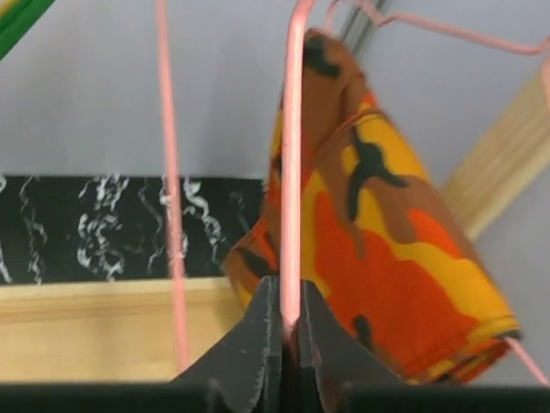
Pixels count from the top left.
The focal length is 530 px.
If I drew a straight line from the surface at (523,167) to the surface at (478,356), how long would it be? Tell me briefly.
roughly 5.1 in
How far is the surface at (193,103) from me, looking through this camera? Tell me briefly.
Close to 27.2 in.
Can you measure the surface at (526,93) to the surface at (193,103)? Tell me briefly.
Best guess: 17.4 in.
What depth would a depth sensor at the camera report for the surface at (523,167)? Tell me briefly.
Its depth is about 13.8 in.
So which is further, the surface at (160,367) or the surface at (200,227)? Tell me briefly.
The surface at (200,227) is the farther one.
